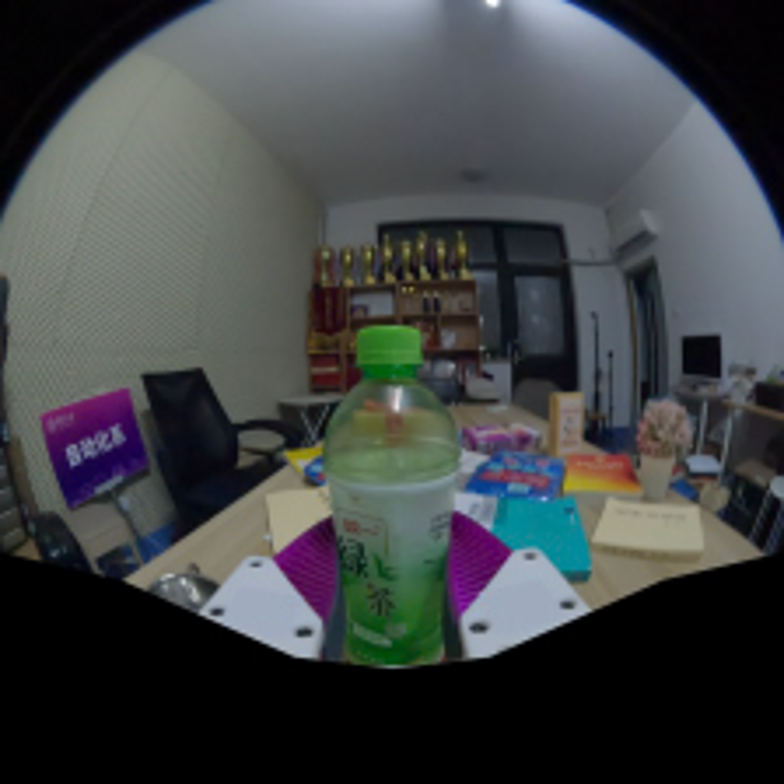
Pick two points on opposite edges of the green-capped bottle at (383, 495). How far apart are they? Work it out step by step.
Actual size ≈ 4.3 cm
Edges: (330, 495), (453, 495)
Apparent size = 453 - 330 = 123 px
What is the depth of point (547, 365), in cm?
321.9
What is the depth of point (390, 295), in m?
3.21
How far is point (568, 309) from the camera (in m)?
3.11
